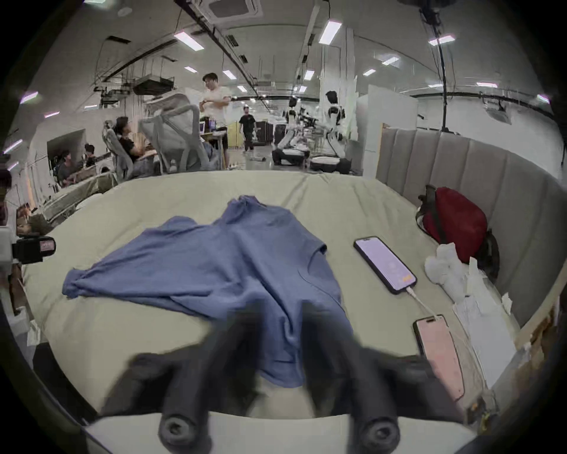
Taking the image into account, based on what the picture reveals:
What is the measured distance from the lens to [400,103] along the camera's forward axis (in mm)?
1858

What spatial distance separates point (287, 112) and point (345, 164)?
167.5 cm

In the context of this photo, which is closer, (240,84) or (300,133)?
(300,133)

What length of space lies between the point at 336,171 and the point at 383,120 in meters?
1.27

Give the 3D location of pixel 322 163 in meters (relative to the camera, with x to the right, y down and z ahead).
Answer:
(0.633, -1.049, 2.573)

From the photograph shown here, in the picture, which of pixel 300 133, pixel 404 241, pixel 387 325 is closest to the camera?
pixel 387 325

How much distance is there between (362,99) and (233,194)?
330.9 cm

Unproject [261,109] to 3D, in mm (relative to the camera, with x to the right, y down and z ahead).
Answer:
(-981, -5310, 6335)

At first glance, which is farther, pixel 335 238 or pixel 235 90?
pixel 235 90

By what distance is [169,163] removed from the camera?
1.00 meters

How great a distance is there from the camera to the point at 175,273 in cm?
25.0

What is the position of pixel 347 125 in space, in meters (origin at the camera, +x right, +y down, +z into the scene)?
(1.261, -2.000, 2.764)

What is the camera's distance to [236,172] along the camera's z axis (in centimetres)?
93.3

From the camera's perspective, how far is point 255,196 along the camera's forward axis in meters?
0.59

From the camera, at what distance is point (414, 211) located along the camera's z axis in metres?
0.54

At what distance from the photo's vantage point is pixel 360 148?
8.776 ft

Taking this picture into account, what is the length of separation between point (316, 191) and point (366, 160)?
2534 millimetres

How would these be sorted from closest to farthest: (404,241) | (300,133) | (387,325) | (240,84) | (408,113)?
(387,325)
(404,241)
(408,113)
(300,133)
(240,84)

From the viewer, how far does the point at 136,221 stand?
418 millimetres

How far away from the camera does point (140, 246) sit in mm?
304

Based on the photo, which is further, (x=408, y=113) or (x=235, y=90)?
(x=235, y=90)

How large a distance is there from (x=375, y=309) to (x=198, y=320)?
10.76 inches

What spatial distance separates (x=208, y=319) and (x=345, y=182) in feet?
2.69
